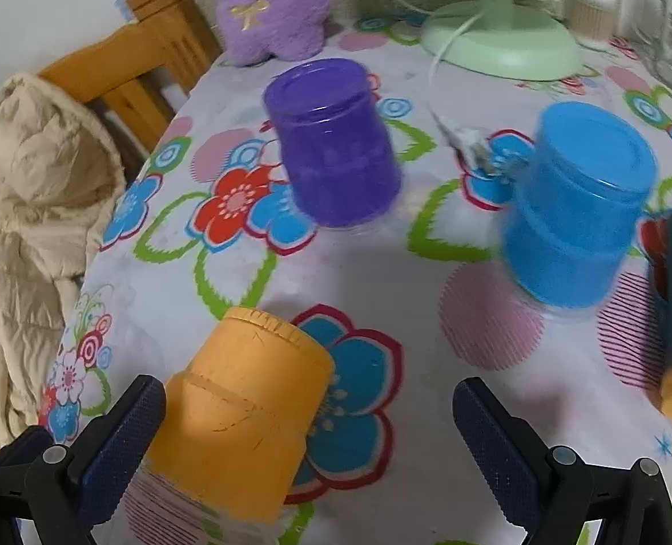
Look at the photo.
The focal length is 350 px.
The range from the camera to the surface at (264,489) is 0.106 meters.
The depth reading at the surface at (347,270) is 0.188 meters.
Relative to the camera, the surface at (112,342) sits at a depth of 0.202 meters.
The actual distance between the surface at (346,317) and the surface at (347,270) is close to 0.027 meters.
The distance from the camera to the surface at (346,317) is 0.175 meters.
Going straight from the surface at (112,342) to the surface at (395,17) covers 0.452 meters.
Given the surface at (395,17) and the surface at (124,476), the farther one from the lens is the surface at (395,17).
